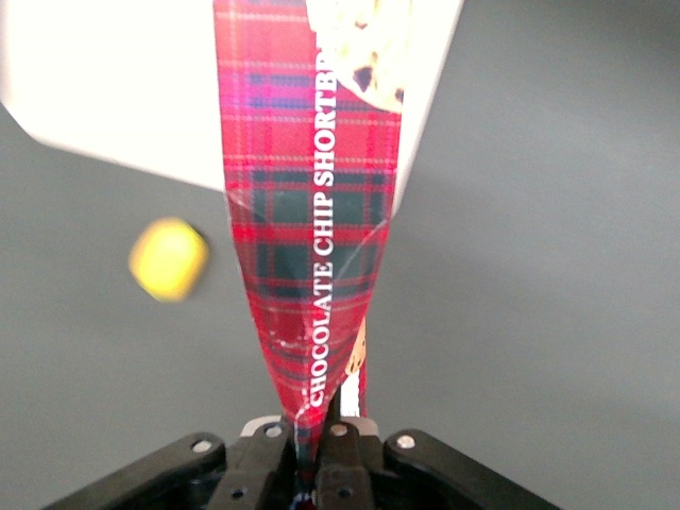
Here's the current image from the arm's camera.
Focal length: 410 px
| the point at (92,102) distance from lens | 37 cm |
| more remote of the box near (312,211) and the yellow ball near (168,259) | The yellow ball |
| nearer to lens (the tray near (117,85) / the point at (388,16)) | The point at (388,16) |
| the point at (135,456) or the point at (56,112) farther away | The point at (135,456) |
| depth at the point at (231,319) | 44 cm |
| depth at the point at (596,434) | 49 cm |
